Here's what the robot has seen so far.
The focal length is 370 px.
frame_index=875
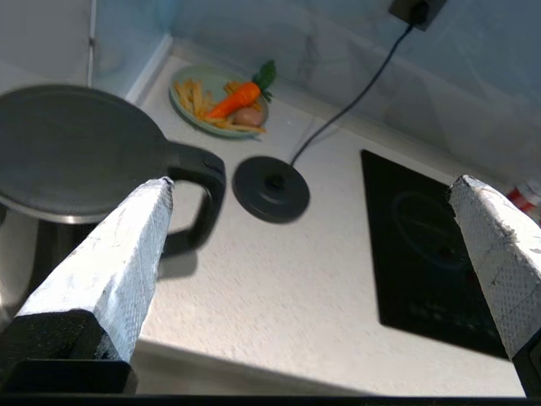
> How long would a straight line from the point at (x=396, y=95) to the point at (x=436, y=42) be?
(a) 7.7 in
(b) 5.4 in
b
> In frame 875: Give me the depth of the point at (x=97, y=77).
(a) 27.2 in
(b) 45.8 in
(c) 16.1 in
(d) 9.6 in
c
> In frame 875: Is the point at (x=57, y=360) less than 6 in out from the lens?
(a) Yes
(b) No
a
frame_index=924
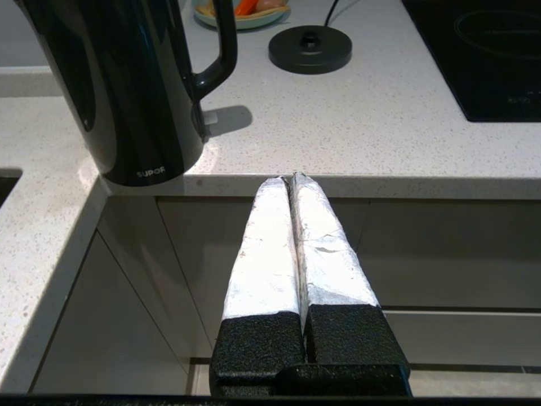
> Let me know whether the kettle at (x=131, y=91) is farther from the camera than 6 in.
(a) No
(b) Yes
b
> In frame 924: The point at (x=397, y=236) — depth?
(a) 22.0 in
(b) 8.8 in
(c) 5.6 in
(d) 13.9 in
a
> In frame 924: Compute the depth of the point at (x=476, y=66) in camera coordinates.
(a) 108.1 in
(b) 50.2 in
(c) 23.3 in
c
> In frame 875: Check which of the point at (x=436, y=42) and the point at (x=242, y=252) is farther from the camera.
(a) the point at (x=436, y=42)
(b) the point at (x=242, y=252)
a
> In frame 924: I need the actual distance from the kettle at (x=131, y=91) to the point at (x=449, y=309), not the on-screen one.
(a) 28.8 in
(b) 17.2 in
a
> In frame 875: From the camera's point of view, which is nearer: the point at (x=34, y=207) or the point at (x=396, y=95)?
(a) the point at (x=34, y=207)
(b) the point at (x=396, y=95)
a
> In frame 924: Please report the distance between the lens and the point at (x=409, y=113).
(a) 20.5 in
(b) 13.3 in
a
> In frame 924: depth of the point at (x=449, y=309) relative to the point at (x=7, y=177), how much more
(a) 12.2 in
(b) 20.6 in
a
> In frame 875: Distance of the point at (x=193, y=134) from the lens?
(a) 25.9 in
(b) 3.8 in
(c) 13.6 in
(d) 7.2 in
a
